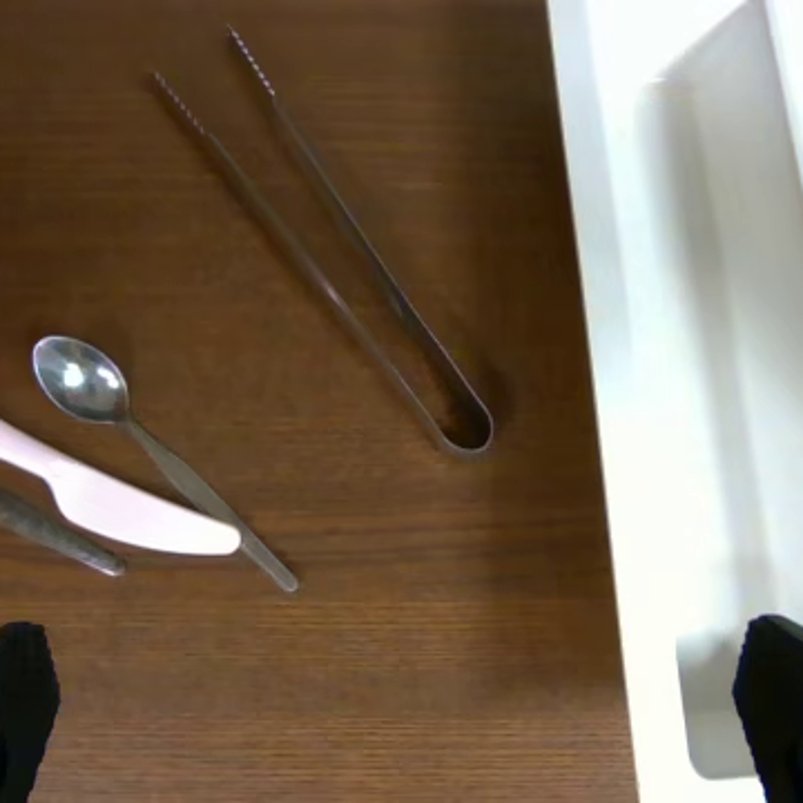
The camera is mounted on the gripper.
If the gripper moves 30 centimetres in the direction it points, is it still short of the pink knife at x=43, y=458, or not? no
The pink knife at x=43, y=458, relative to the gripper: left side or right side? left
